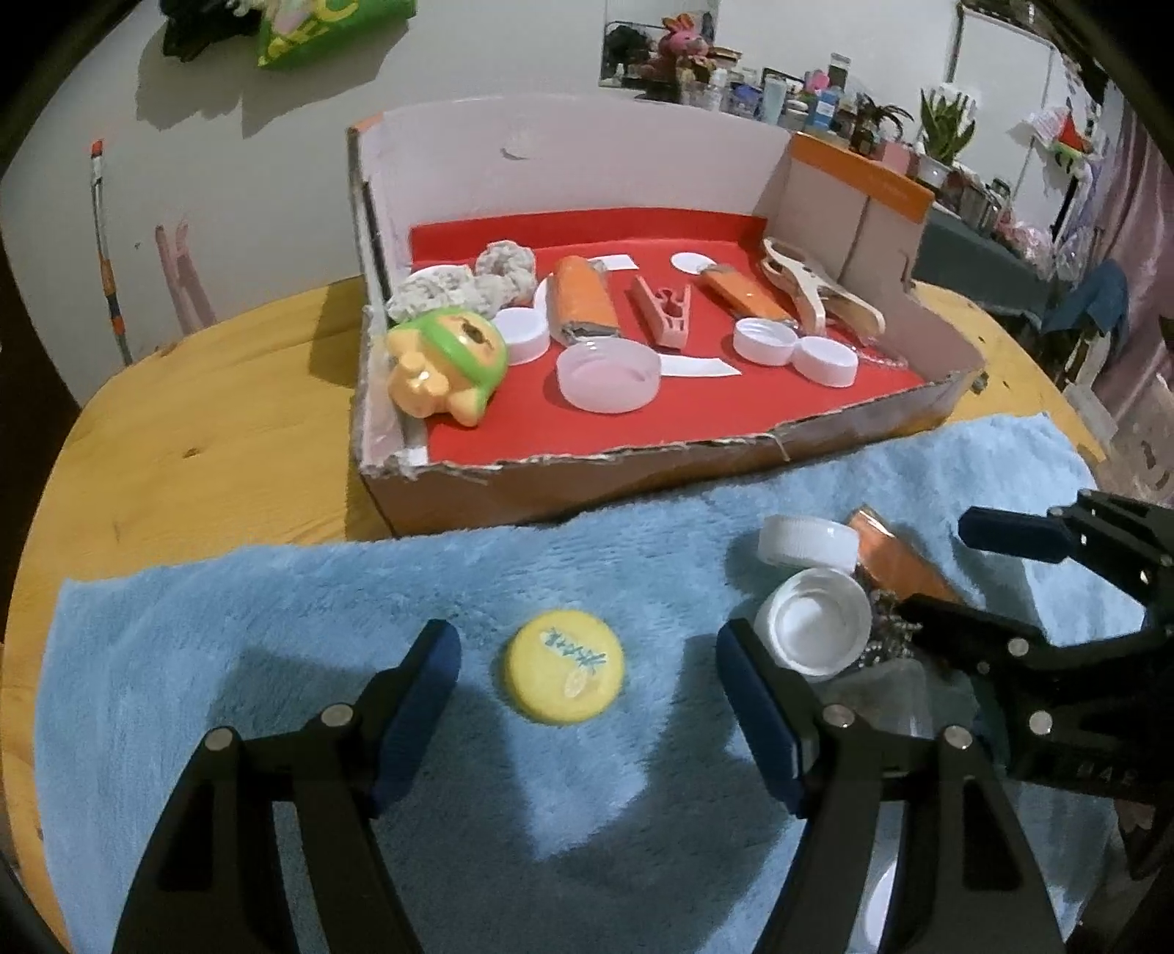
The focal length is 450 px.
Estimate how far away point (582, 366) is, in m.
0.164
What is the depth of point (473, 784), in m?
0.093
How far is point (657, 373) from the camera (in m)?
0.161
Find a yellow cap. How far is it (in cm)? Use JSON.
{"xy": [564, 676], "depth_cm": 9.9}
